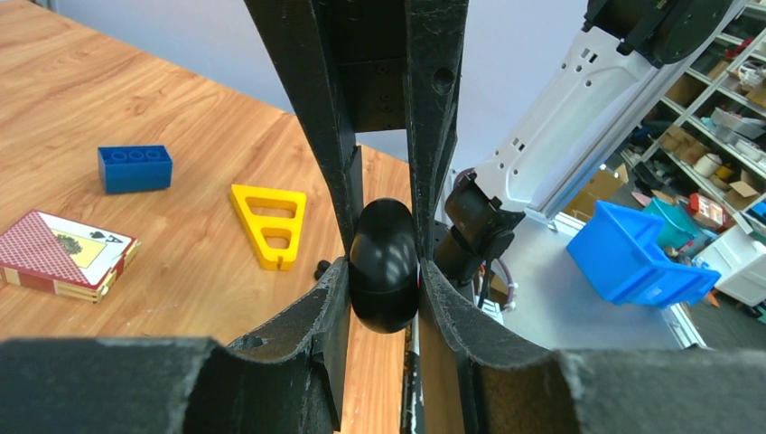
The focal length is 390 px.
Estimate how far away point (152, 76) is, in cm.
61.9
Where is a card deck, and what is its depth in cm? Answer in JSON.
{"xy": [68, 253], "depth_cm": 33.3}
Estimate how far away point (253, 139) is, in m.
0.605
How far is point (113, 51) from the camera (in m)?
0.625
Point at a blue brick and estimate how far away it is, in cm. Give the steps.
Location: (135, 167)
Edges: (134, 145), (137, 190)
Size in pixels = sqrt((137 - 134)^2 + (190 - 145)^2) = 45 px
Physical size: about 5.0 cm
Distance from the camera = focal length * physical size / size in pixels = 390 * 5.0 / 45 = 43.3 cm
